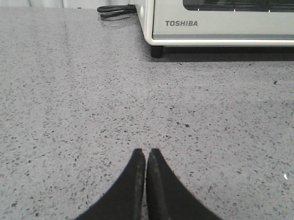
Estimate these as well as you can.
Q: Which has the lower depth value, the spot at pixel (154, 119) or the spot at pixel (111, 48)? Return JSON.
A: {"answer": "spot at pixel (154, 119)"}
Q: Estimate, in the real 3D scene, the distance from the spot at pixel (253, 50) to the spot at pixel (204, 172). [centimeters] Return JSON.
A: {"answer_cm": 25.6}
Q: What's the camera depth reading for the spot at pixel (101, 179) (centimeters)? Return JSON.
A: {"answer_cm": 16.0}
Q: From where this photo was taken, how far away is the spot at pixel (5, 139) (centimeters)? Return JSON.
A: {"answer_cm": 19.1}
